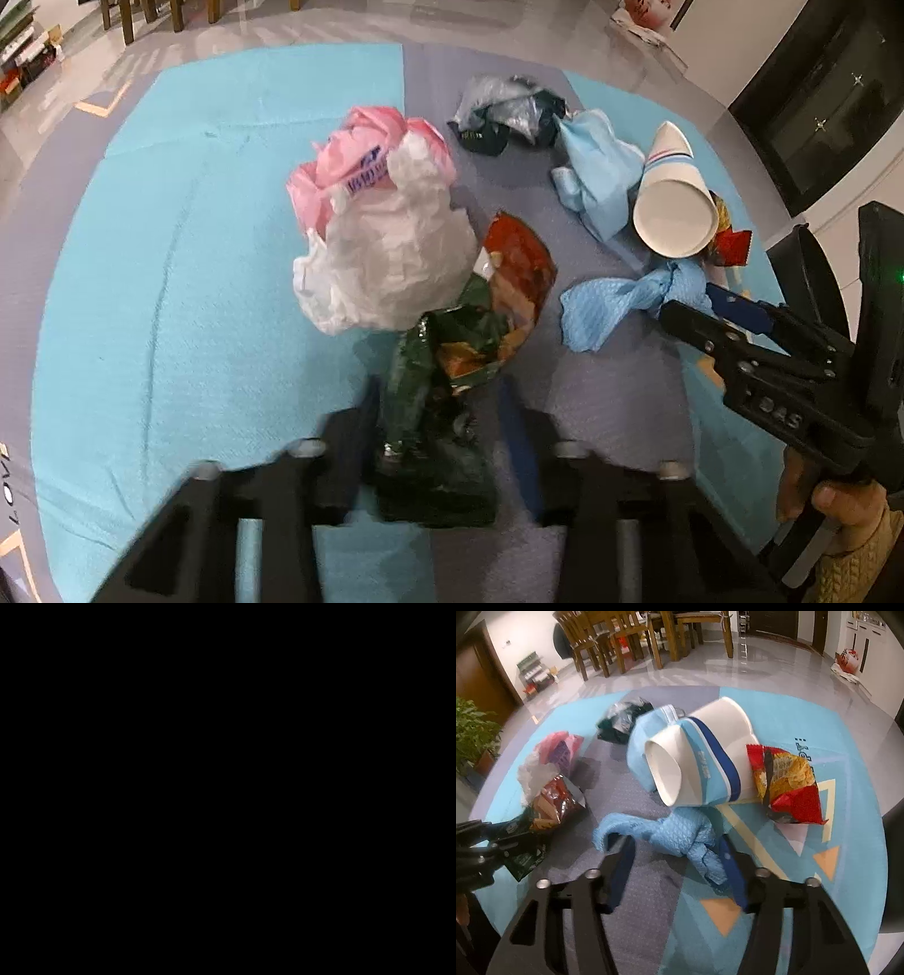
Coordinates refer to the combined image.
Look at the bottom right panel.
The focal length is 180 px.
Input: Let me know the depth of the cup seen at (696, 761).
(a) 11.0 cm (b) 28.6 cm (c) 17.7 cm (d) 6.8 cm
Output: a
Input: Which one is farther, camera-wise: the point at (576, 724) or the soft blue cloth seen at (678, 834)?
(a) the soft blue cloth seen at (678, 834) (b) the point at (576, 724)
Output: b
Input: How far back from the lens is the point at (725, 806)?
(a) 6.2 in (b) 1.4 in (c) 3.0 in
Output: a
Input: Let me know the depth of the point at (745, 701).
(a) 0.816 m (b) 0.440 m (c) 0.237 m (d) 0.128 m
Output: c
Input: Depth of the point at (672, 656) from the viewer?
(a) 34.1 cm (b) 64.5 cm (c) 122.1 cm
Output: c
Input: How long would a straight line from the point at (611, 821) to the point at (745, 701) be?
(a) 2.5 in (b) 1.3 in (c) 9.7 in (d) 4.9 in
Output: c
